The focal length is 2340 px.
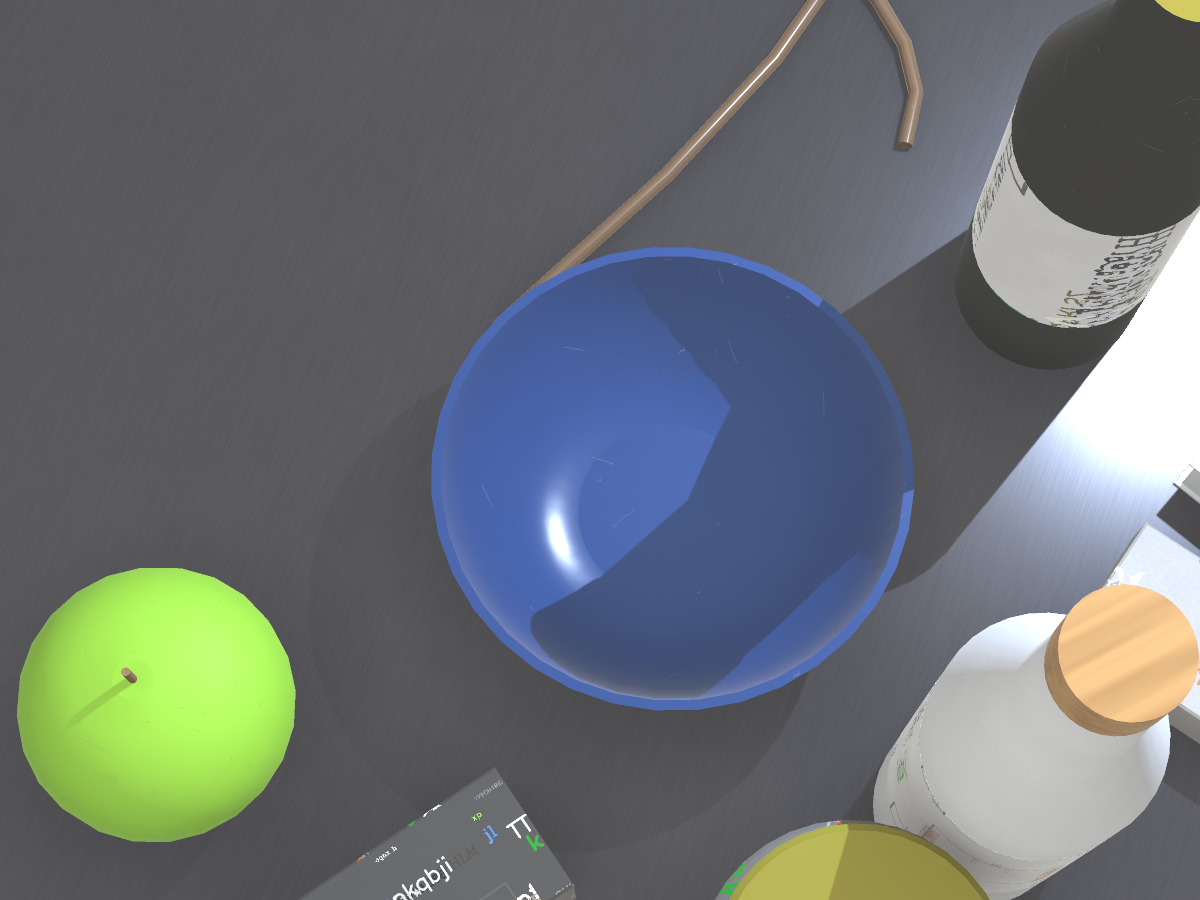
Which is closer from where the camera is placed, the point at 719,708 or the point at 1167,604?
the point at 1167,604

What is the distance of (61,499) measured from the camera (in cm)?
75.1

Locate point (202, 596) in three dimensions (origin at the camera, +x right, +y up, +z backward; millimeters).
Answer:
(-115, -42, -678)

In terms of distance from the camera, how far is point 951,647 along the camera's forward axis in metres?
0.736

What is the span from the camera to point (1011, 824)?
22.66 inches

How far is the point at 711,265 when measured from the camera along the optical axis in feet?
2.375

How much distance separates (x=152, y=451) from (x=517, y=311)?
13.2cm

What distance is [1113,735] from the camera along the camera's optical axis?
0.511 meters

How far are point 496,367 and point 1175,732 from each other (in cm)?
23.9

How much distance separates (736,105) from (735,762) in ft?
0.723

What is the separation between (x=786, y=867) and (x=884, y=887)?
0.026 meters

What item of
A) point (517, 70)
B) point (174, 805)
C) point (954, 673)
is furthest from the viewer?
point (517, 70)

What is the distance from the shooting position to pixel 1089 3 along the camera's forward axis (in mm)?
800

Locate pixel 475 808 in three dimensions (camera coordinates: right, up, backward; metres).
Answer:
(-0.036, -0.105, -0.687)

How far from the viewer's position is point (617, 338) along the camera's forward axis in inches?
29.34

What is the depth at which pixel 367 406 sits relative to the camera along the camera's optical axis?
0.760 metres

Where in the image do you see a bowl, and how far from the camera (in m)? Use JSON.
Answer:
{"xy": [672, 478], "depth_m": 0.748}

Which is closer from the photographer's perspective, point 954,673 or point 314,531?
point 954,673
